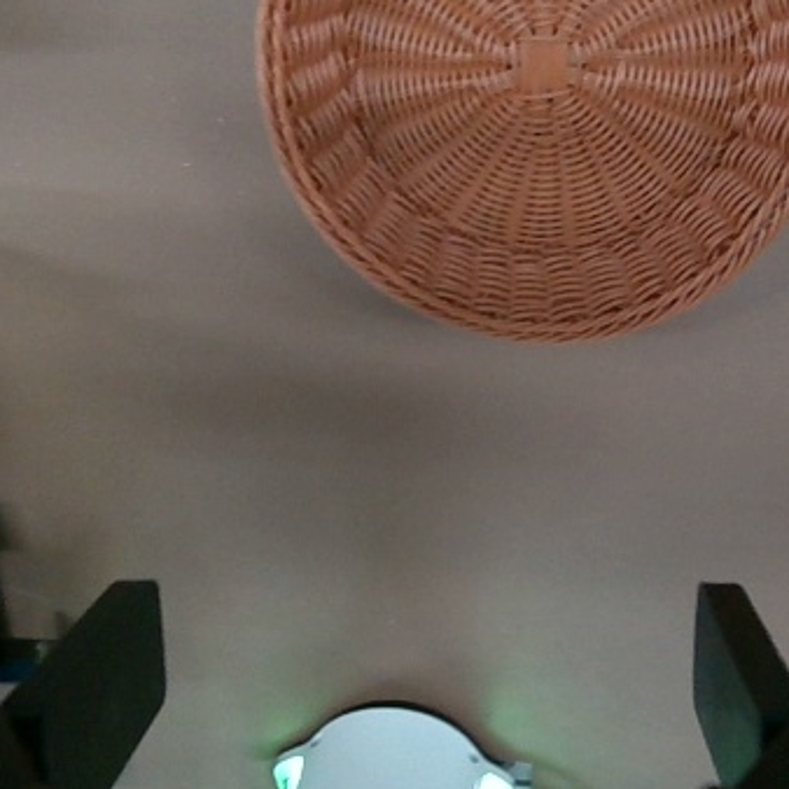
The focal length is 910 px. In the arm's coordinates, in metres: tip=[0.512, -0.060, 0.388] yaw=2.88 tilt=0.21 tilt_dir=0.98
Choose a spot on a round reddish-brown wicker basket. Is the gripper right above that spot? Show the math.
Round reddish-brown wicker basket: at (552, 19)
Spot straight below the gripper: (523, 160)
Error right in the image ≈ 0.016 m
Error up in the image ≈ 0.077 m
Image right, in the arm's axes = (cos(yaw), sin(yaw)) = (cos(2.88), sin(2.88)) = (-0.966, 0.259)
Image up, in the arm's axes = (-sin(yaw), cos(yaw)) = (-0.259, -0.966)
Move = error right * image right + error up * image up = 0.016 * (-0.966, 0.259) + 0.077 * (-0.259, -0.966) = (-0.035, -0.070) m
New position = tip + move = (0.512, -0.060) + (-0.035, -0.070) = (0.477, -0.130) m
Length of the move = sqrt((-0.035)^2 + (-0.070)^2) = 0.078 m
Lined up (within 0.02 m)? 0.078 >= 0.02, so no
